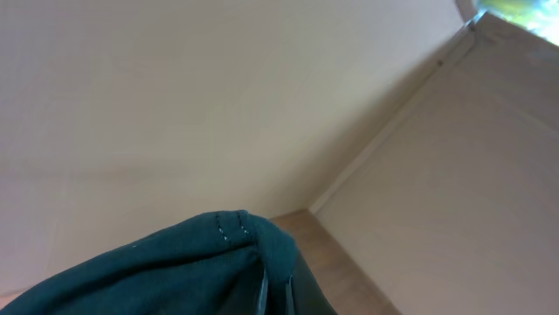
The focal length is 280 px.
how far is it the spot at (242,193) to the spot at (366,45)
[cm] 40.1 cm
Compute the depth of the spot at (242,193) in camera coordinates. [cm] 65.1 cm
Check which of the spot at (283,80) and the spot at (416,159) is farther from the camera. the spot at (416,159)
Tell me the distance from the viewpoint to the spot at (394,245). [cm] 84.2 cm
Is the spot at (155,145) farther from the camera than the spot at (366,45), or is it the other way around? the spot at (366,45)
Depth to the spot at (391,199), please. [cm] 83.7 cm
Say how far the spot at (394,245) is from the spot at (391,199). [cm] 14.0 cm
